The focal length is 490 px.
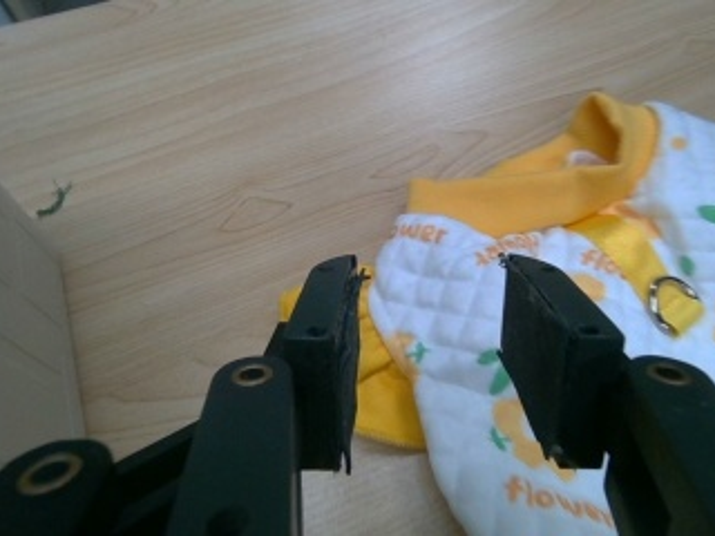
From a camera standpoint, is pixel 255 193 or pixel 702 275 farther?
pixel 255 193

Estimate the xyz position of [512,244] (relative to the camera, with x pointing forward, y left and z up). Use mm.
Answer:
(176, -57, 9)

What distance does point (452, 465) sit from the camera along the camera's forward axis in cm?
13.6

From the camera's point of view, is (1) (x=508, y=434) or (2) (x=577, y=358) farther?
(1) (x=508, y=434)

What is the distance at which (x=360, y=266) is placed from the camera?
0.192 meters

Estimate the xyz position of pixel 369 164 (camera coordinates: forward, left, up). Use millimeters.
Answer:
(220, -6, 47)

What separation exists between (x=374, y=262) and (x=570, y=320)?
123mm

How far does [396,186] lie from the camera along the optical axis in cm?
21.3

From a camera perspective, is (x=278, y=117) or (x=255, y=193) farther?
(x=278, y=117)

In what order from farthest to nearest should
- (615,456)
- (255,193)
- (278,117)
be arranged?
1. (278,117)
2. (255,193)
3. (615,456)

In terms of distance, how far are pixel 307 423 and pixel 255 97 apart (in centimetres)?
20.5

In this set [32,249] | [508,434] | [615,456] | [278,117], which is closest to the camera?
[615,456]

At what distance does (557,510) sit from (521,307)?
0.074 meters

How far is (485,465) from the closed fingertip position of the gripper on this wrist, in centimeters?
5.8

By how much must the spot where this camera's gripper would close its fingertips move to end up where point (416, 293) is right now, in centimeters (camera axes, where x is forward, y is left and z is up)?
(5.2, -0.5, -0.1)

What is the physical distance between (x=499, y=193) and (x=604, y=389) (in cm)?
12.1

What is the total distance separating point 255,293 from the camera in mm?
189

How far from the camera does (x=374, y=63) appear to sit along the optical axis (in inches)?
10.02

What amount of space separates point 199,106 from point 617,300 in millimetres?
207

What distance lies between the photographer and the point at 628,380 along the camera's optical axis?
0.067 m

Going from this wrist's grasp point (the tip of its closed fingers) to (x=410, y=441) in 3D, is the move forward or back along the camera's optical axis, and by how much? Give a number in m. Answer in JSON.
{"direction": "forward", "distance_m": 0.041}

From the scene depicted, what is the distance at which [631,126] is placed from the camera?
7.45 inches

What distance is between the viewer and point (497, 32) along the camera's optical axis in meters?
0.265

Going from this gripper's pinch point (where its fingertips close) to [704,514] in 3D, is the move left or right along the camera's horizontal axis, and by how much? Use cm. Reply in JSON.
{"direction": "right", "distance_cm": 1.9}

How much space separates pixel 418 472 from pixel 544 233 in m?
0.098

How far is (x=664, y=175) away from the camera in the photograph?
0.179 meters

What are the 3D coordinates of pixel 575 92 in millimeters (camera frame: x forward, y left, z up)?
(239, -110, 89)
